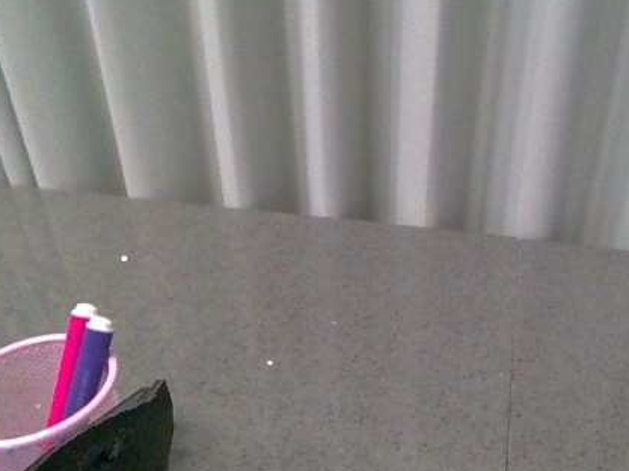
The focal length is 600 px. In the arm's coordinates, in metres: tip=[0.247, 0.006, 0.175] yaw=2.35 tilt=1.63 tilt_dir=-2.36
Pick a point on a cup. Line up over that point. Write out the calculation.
Cup: pixel (12, 406)
Going straight down, the gripper lands: below the image
Error right in the image ≈ -0.220 m
Error up in the image ≈ 0.196 m
Image right, in the arm's axes = (cos(yaw), sin(yaw)) = (cos(2.35), sin(2.35)) = (-0.703, 0.711)
Image up, in the arm's axes = (-sin(yaw), cos(yaw)) = (-0.711, -0.703)
Move = error right × image right + error up × image up = -0.220 × (-0.703, 0.711) + 0.196 × (-0.711, -0.703) = (0.015, -0.294) m
New position = tip + move = (0.247, 0.006) + (0.015, -0.294) = (0.262, -0.288) m
Distance to move = √(0.015² + (-0.294)²) = 0.294 m
Already lined up (within 0.02 m)? 0.294 ≥ 0.02, so no
